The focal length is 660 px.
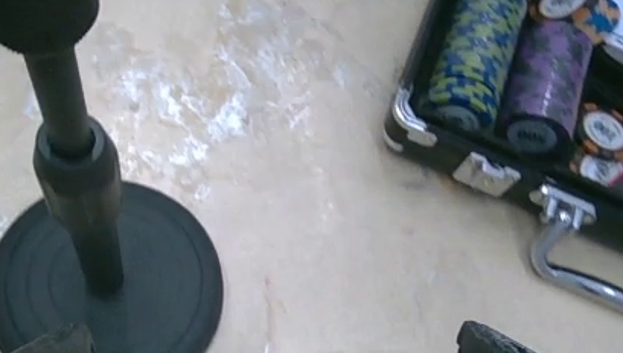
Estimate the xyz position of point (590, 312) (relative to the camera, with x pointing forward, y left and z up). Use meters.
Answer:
(0.365, -0.153, -0.076)

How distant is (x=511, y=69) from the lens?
1.267ft

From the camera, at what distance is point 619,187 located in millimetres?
383

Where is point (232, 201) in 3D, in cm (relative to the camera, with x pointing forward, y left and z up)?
(34.6, 4.2, -1.4)

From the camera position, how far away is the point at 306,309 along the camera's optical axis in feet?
1.080

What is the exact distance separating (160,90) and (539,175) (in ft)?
0.675

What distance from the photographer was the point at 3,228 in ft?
1.027

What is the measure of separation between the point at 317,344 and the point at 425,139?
0.393 ft

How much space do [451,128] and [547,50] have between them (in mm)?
79

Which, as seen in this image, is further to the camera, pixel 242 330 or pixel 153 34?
pixel 153 34

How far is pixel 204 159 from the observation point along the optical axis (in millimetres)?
353

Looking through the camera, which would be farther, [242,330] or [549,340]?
[549,340]

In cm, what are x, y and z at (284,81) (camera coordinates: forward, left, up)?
(38.6, 1.6, 5.3)

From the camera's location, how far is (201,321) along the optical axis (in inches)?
11.97

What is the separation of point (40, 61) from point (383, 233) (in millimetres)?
241

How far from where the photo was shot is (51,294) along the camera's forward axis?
0.955ft

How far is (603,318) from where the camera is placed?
1.198 feet

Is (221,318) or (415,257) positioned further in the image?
(415,257)

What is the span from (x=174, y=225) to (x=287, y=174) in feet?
0.232

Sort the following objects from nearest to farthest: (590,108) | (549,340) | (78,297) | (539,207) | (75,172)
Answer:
(75,172) < (78,297) < (549,340) < (539,207) < (590,108)

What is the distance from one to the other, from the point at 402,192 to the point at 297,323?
97 millimetres

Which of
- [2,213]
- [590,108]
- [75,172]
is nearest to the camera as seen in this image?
[75,172]

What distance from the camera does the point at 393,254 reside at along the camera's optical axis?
35.3 cm
